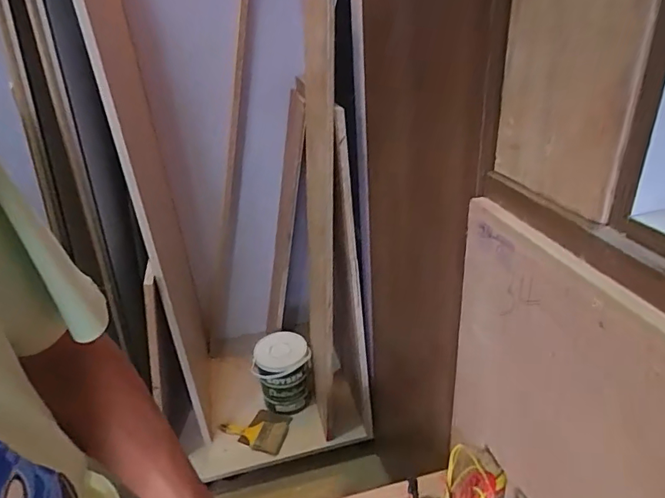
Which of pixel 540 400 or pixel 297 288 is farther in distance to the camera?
pixel 297 288

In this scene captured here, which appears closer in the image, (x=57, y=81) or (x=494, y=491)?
(x=494, y=491)

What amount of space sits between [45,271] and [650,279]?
1.408 feet

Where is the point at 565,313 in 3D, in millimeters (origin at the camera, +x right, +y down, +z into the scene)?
(227, 64, 457)

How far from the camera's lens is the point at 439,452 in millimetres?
1281

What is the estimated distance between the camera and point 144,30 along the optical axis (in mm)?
1400

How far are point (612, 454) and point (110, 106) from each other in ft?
3.408

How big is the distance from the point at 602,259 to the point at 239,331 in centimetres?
165.5

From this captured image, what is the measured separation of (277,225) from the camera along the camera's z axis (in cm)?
174.8

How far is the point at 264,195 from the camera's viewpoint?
5.623ft

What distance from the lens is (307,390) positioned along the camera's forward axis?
5.298 ft

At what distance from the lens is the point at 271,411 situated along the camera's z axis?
1597 mm

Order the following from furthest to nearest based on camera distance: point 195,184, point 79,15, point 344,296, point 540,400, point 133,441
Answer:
point 195,184
point 344,296
point 79,15
point 540,400
point 133,441

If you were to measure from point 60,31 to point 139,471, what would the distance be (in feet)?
2.859

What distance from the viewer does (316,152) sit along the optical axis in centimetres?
134.8

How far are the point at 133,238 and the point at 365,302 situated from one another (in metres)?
0.656

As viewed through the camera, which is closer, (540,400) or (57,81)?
(540,400)

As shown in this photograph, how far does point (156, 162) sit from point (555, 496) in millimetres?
1468

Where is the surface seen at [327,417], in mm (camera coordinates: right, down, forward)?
(-17, 563, 1535)

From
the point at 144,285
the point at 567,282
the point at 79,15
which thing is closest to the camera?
the point at 567,282

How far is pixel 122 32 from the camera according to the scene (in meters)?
1.376

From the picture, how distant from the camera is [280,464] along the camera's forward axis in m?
1.525

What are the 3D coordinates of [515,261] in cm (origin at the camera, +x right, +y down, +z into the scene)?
(20.3, 1.3, 51.9)
